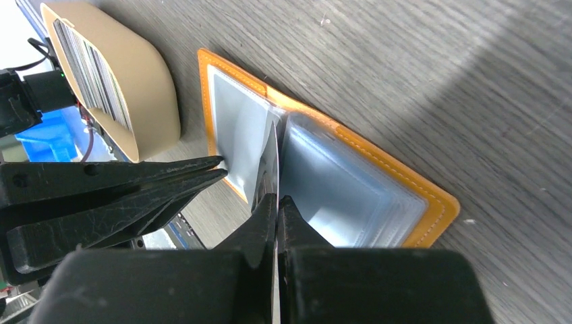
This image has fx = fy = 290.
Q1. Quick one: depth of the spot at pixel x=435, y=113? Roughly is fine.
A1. Depth: 10 centimetres.

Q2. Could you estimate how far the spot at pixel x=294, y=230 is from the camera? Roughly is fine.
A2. Approximately 9 centimetres.

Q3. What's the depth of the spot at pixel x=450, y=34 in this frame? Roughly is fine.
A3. I'd estimate 9 centimetres.

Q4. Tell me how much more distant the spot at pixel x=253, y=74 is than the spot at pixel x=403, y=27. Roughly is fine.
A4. The spot at pixel x=253, y=74 is farther by 6 centimetres.

